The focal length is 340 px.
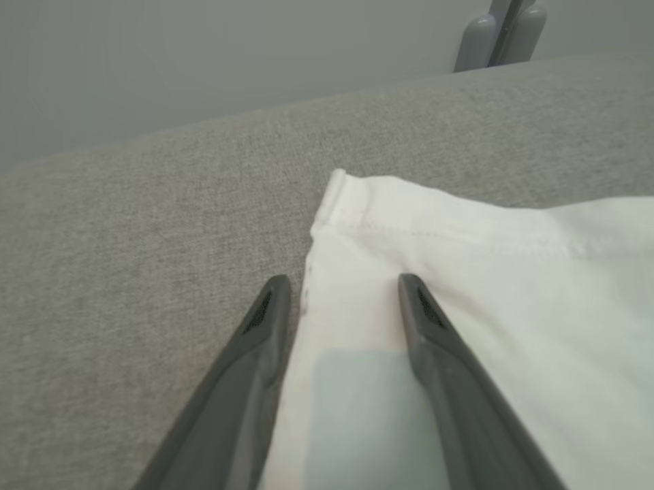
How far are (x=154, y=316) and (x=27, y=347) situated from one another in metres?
0.04

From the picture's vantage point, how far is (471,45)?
0.35 metres

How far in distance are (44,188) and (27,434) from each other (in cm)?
9.9

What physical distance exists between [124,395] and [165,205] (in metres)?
0.07

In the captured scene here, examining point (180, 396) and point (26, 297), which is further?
point (26, 297)

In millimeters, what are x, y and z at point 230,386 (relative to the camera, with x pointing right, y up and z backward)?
(-20, -29, -71)

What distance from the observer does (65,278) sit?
4.71 inches

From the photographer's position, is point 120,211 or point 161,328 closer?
point 161,328

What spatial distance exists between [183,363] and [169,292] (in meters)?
0.02

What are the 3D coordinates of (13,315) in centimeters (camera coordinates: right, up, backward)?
(-10.4, -2.3, -11.4)

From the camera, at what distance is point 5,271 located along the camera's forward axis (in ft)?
0.41

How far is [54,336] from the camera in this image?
10.8 centimetres

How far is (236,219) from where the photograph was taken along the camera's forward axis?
0.12m

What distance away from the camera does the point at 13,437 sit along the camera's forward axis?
0.09 metres

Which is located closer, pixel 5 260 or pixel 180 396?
pixel 180 396

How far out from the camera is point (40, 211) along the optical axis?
13.8 centimetres

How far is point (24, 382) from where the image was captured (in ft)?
0.33

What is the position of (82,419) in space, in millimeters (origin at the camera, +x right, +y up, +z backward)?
(-68, -48, -95)

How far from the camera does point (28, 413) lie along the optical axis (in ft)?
0.32
